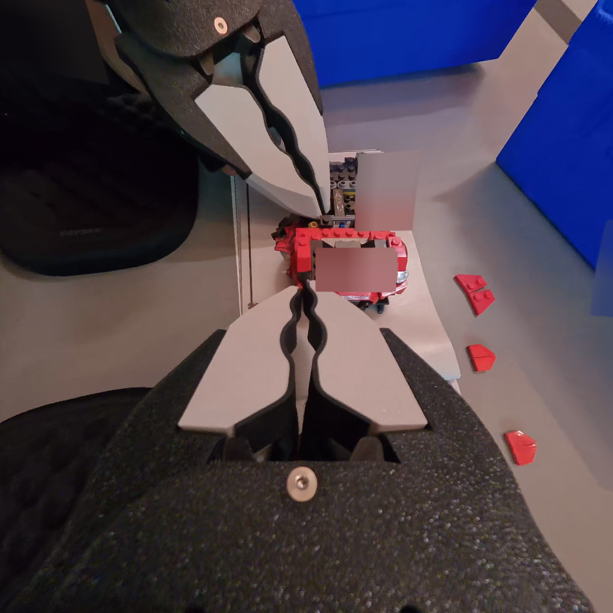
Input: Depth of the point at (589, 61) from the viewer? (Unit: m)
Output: Roughly 0.148 m from the viewpoint.
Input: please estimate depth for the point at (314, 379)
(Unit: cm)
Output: It's about 7.6 cm away.
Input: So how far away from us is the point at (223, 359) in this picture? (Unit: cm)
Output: Around 8.3 cm.
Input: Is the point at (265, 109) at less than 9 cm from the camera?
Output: Nope.
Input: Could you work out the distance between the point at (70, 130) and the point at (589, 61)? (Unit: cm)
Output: ~33.8 cm
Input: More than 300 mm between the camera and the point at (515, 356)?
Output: Nope.
